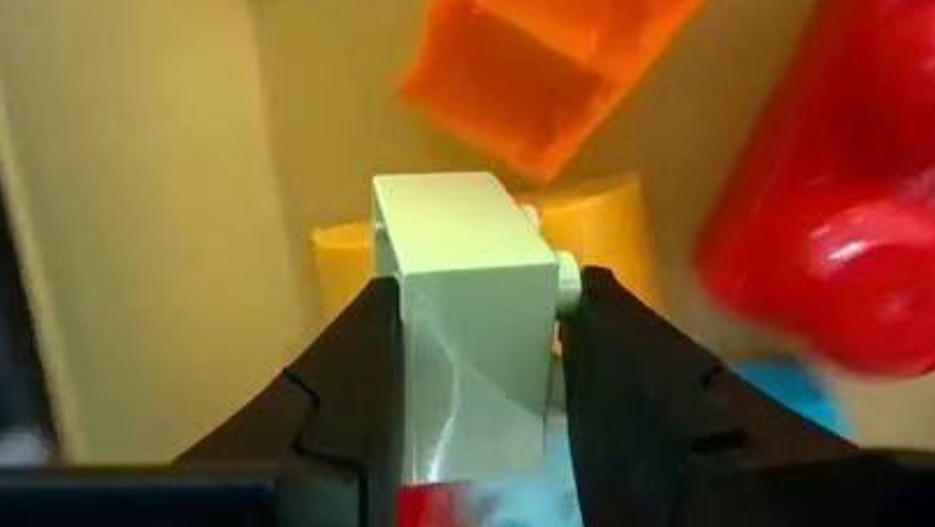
The actual length of the pale green block is close to 1.7 inches.
Width-wise, the pale green block comes in at 0.8 inches.
